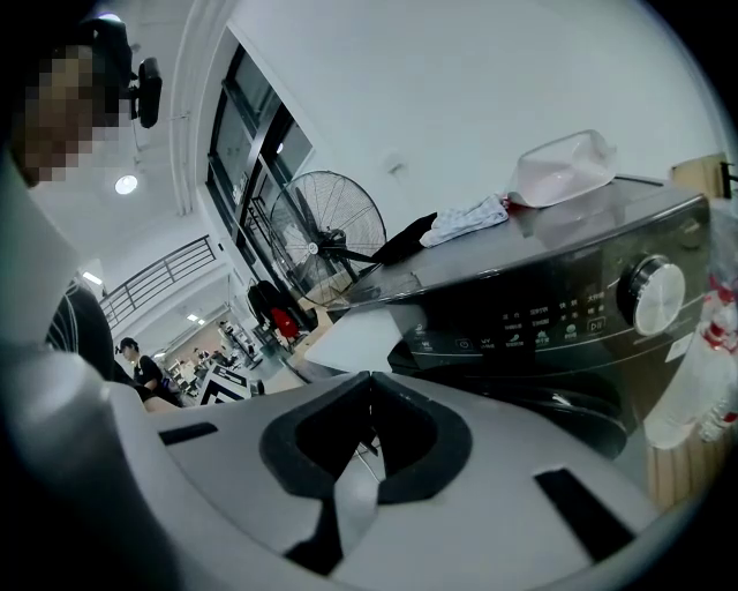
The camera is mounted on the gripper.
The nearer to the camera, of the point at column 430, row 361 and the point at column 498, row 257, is the point at column 498, row 257.
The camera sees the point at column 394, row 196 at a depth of 94.9 centimeters.
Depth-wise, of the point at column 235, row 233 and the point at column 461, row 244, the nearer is the point at column 461, row 244.
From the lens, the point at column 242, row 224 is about 303.0 centimeters away.
